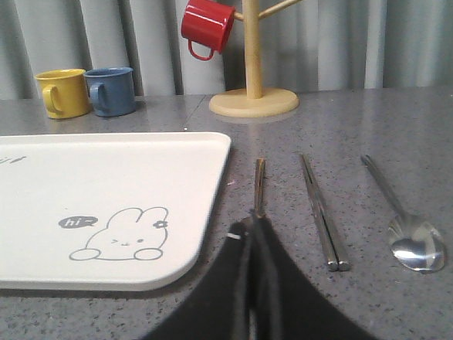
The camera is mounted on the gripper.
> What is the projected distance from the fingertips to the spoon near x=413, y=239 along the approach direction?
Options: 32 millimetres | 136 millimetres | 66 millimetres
136 millimetres
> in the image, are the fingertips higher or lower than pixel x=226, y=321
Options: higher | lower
higher
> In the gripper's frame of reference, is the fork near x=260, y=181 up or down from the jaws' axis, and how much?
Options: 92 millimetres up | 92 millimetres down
92 millimetres down
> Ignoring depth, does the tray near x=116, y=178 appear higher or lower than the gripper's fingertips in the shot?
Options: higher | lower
higher
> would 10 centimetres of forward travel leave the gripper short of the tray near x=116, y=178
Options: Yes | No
Yes
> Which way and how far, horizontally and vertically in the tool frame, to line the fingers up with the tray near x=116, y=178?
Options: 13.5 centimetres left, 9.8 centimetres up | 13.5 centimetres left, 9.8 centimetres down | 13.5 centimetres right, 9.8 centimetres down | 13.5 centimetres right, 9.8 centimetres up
13.5 centimetres left, 9.8 centimetres down
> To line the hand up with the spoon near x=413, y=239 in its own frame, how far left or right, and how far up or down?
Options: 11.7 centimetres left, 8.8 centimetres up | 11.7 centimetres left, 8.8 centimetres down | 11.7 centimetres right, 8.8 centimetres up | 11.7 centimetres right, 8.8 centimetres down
11.7 centimetres right, 8.8 centimetres down
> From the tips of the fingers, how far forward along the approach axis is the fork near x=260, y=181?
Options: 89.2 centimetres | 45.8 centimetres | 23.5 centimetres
23.5 centimetres
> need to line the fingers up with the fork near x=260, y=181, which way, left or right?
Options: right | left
right
